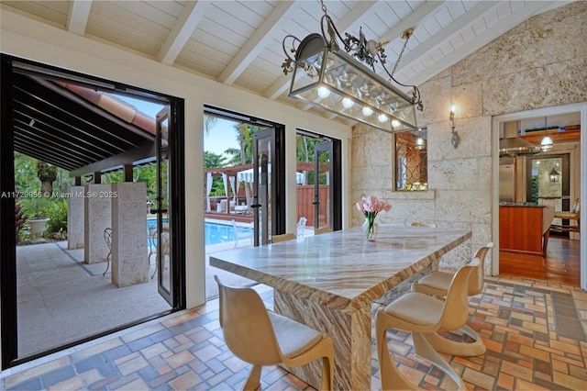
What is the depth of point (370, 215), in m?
2.29
